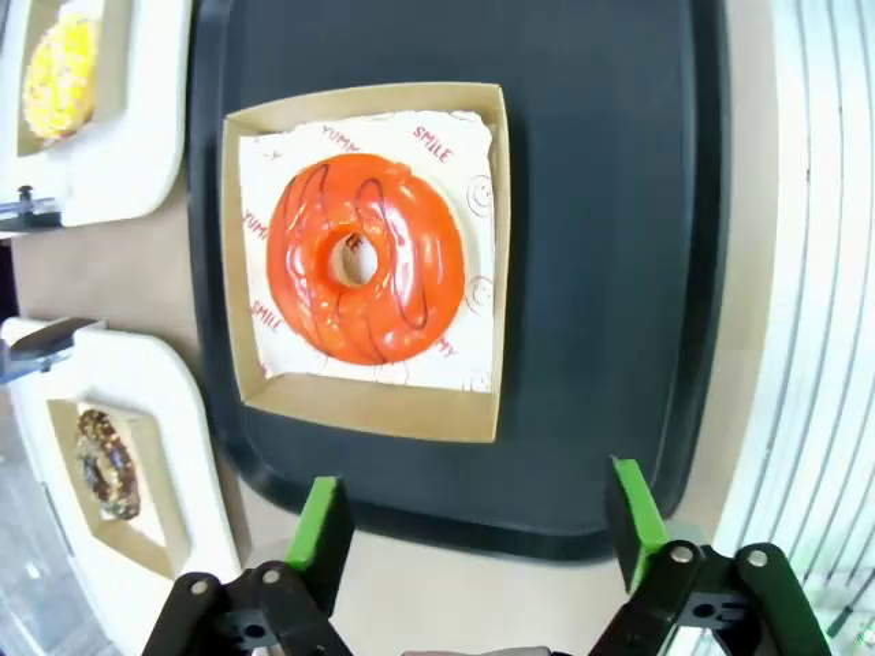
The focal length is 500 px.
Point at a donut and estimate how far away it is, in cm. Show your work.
Pixel: (384, 320)
Endpoints: (365, 155), (365, 364)
Size in pixels = 364 - 155 = 209 px
Physical size ≈ 9.4 cm
Depth = focal length × physical size / size in pixels = 500 × 9.4 / 209 = 22.5 cm
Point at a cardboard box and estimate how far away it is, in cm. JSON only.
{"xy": [445, 416], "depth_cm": 23.4}
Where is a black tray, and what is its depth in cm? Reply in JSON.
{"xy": [615, 82], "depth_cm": 18.9}
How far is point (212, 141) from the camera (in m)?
0.25
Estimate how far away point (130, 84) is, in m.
0.26
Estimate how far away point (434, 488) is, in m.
0.27
